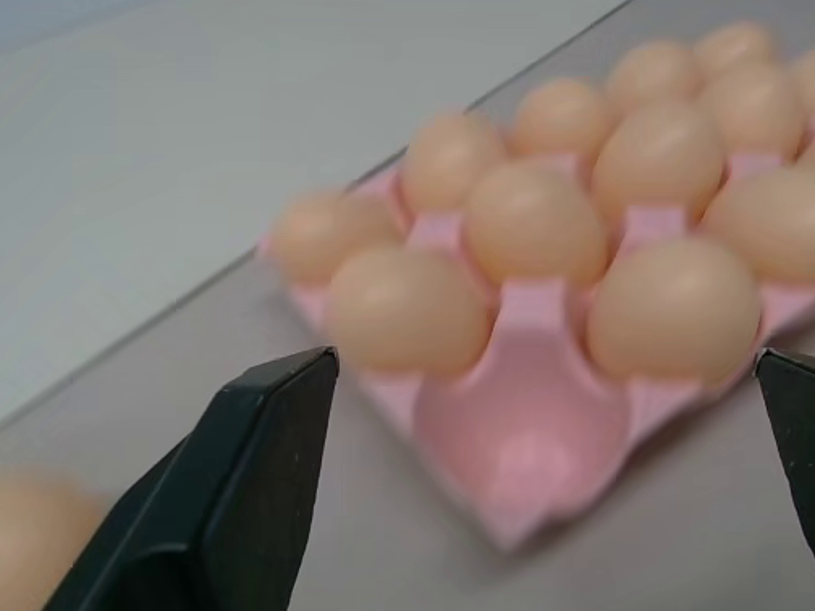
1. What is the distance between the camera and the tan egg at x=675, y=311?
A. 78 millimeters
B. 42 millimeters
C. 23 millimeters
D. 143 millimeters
D
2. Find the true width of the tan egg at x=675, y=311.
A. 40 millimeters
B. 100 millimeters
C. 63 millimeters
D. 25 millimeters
A
